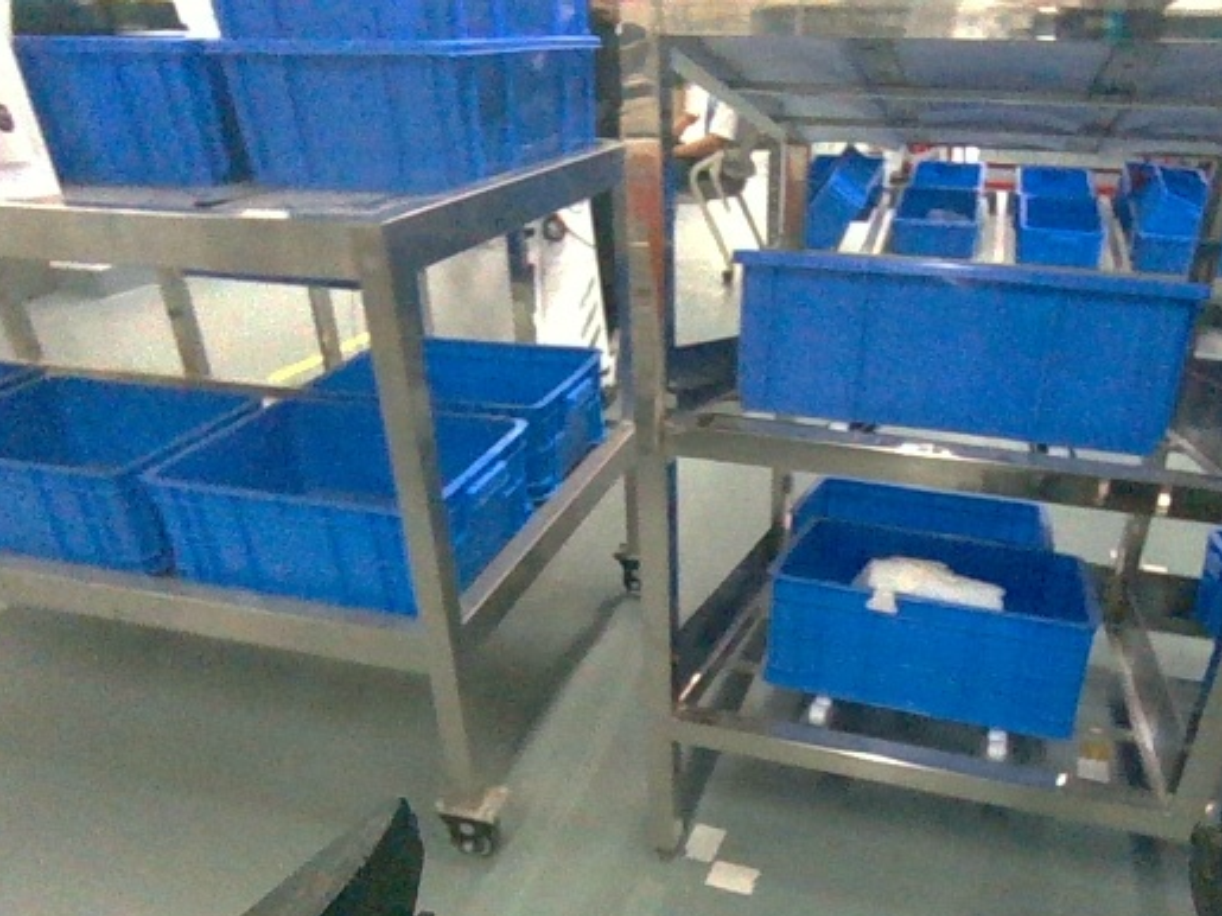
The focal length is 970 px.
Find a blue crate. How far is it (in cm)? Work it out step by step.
Location: (1007, 670)
Endpoints: (774, 594), (1087, 652)
Span in the image = sqrt((1087 - 774)^2 + (652 - 594)^2) = 318 px
Actual span: about 40.1 cm
Depth = focal length * actual span / span in the image = 970 * 40.1 / 318 = 122.3 cm
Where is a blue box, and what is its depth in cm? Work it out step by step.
Location: (1038, 357)
Endpoints: (744, 332), (1182, 368)
Span in the image = sqrt((1182 - 744)^2 + (368 - 332)^2) = 439 px
Actual span: about 44.7 cm
Depth = focal length * actual span / span in the image = 970 * 44.7 / 439 = 98.8 cm
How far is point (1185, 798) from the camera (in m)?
1.12
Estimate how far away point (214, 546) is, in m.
1.29
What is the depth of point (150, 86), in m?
1.21
